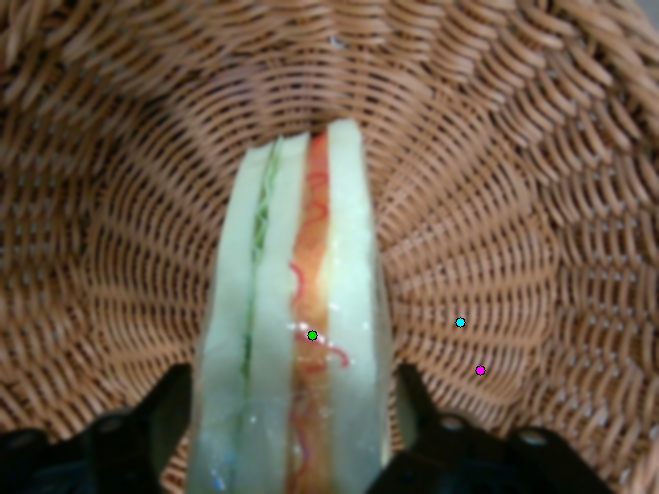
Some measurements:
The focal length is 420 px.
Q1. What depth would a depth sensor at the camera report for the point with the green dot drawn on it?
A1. 122mm

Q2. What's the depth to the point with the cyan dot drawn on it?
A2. 188mm

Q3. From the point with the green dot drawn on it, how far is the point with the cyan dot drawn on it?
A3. 92mm

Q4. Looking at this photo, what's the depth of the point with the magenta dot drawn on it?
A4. 191mm

